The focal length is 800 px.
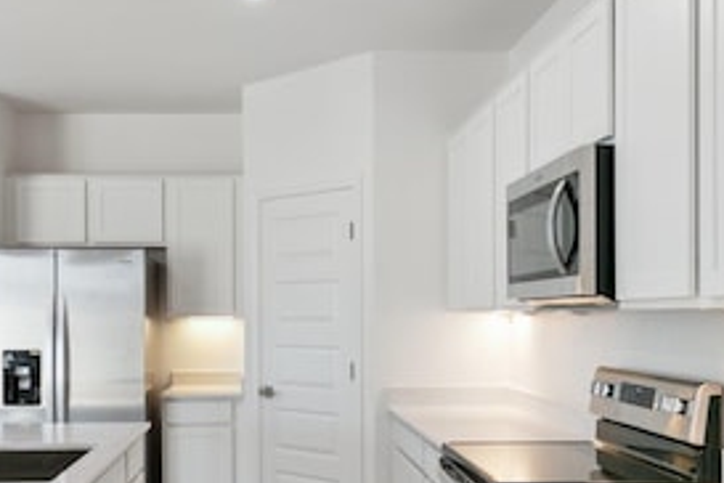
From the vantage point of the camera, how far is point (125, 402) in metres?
4.60

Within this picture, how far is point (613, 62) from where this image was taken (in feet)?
7.62

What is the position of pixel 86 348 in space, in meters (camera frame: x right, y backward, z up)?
(-1.66, -4.63, -0.64)

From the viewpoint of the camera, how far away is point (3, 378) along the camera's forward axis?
181 inches

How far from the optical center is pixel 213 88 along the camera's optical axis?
5020mm

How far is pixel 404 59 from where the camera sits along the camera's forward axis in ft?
14.7

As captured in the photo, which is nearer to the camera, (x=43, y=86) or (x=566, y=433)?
(x=566, y=433)

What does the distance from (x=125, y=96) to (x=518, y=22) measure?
2.47 meters

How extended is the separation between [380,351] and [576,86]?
2038 mm

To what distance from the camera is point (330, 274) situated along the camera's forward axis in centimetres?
448

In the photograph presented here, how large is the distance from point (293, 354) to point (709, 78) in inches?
123

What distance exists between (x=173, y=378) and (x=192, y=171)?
1455mm

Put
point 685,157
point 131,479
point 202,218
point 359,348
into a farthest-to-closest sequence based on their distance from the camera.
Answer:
1. point 202,218
2. point 359,348
3. point 131,479
4. point 685,157

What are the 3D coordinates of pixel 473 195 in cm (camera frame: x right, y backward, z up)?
(48, -376, 20)

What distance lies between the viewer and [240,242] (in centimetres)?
531

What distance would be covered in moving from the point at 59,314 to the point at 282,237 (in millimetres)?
1416

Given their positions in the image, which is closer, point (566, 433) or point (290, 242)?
point (566, 433)

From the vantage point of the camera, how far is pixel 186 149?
561 centimetres

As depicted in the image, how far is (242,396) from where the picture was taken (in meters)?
4.90

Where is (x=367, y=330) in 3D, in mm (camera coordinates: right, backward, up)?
(12, -4278, -481)

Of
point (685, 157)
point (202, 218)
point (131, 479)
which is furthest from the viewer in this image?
point (202, 218)

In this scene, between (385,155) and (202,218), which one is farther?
(202,218)

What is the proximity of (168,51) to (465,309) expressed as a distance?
207cm
